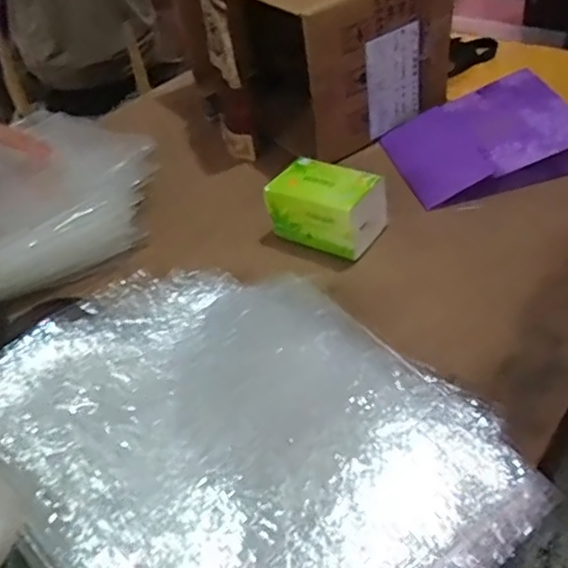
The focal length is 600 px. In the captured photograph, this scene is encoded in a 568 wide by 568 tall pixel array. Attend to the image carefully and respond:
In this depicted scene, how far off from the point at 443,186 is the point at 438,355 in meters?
0.259

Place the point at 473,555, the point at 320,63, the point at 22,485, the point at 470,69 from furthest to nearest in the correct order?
the point at 470,69 → the point at 320,63 → the point at 22,485 → the point at 473,555

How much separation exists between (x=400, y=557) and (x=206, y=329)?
1.000 ft

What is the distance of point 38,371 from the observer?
61.4 centimetres

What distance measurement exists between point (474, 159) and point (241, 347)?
0.430 meters

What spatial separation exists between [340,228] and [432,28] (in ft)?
1.275

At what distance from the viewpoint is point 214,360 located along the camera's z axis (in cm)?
62.7

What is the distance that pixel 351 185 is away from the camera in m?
0.715

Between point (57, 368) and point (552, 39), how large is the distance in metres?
2.484

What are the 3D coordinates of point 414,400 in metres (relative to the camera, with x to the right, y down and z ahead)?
(0.127, 0.111, 0.567)

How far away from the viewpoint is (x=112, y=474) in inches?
21.21

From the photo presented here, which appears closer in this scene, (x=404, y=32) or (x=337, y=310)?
(x=337, y=310)

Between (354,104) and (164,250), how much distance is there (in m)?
0.350

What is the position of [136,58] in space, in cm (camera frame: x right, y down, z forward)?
(-35.3, -55.2, 150.8)

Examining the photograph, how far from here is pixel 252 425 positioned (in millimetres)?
577

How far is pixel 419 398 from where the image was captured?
569mm

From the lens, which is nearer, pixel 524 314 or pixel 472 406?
pixel 472 406

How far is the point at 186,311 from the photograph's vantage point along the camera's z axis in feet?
2.307

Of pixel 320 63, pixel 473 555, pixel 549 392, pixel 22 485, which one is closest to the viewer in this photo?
pixel 473 555

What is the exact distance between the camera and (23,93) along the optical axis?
1728mm

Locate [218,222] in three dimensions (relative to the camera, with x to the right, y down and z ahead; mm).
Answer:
(-93, -91, 903)

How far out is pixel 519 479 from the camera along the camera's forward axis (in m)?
0.507

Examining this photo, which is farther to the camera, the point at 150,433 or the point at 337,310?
the point at 337,310
